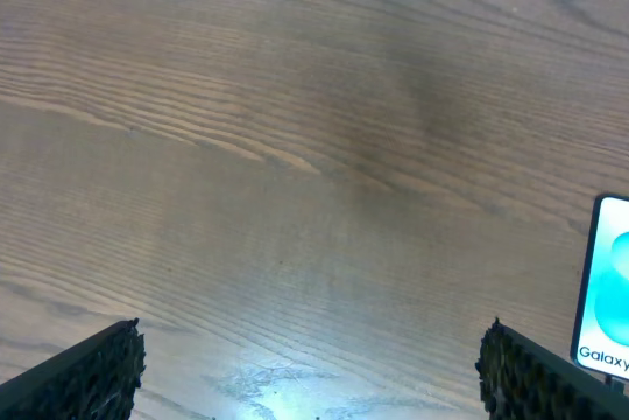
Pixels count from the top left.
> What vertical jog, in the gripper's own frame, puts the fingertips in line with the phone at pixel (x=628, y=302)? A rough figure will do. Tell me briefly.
Shift 15 cm down.
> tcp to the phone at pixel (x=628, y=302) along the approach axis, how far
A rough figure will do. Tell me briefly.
19 cm ahead.
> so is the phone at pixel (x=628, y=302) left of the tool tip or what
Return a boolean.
false
